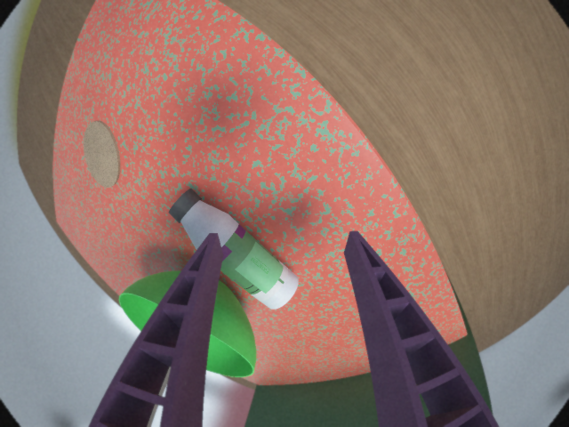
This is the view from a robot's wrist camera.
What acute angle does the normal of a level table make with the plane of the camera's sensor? approximately 58°
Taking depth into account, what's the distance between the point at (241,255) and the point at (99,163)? approximately 8.9 inches
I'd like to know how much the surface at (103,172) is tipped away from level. approximately 0°
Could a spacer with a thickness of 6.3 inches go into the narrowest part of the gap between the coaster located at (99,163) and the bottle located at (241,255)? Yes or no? no
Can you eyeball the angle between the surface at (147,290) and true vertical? approximately 6°
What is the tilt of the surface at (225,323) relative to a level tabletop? approximately 77°
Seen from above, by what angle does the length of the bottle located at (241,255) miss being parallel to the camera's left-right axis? approximately 46°
